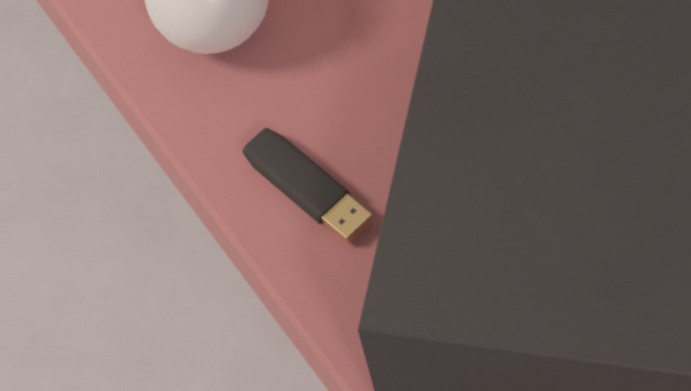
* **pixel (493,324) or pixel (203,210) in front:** pixel (493,324)
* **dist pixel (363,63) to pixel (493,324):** 15.1 centimeters
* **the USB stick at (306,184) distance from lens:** 81.4 centimeters
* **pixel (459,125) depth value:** 75.7 centimeters
